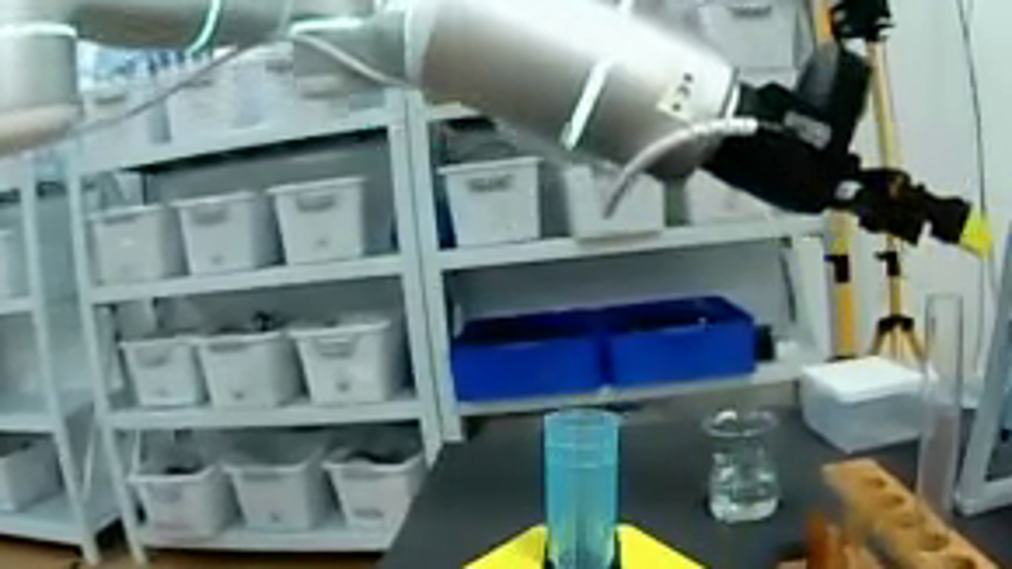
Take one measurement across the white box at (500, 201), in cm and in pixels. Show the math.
True size ≈ 23.7 cm
Edge pixels: (450, 206), (534, 198)
Size in pixels = sqrt((534 - 450)^2 + (206 - 198)^2) = 84 px
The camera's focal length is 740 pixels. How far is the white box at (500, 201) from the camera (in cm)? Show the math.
Depth = focal length * true size / size in pixels = 740 * 23.7 / 84 = 208.8 cm
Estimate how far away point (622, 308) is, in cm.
252.0
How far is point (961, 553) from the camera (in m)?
0.31
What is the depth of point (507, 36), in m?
0.40
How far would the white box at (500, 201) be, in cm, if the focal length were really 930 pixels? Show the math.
Depth = focal length * true size / size in pixels = 930 * 23.7 / 84 = 262.4 cm
